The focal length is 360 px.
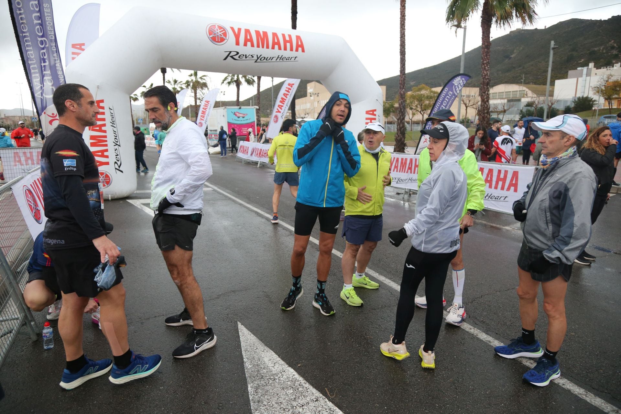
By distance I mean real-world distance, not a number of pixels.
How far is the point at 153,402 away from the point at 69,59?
34.6 ft

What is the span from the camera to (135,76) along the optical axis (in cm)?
873

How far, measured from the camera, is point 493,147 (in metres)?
9.89

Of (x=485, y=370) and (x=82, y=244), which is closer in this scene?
(x=82, y=244)

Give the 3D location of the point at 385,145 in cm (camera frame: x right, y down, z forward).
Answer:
(723, -598, 3469)

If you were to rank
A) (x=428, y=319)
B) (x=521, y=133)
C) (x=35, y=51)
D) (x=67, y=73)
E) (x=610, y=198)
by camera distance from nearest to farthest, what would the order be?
(x=428, y=319) → (x=35, y=51) → (x=67, y=73) → (x=610, y=198) → (x=521, y=133)

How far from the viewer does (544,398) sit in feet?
8.26

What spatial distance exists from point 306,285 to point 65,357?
242 cm

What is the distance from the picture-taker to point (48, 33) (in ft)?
21.2

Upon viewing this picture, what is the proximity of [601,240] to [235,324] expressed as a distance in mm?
6338

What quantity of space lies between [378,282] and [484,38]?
1525cm

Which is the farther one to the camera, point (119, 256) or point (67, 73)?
point (67, 73)

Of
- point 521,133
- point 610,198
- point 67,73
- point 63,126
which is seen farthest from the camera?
point 521,133

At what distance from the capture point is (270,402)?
8.09 ft

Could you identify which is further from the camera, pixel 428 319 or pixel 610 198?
pixel 610 198

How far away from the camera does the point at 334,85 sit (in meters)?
11.6

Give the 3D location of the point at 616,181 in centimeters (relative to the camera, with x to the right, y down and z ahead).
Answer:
(964, -80, 1132)

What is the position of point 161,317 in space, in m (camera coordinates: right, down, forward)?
(-1.48, 1.10, 3.57)

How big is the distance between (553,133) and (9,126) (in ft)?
329

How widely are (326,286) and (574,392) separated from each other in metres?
2.48

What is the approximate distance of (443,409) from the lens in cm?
240

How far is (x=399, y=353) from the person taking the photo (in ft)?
9.58

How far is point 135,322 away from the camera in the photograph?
136 inches
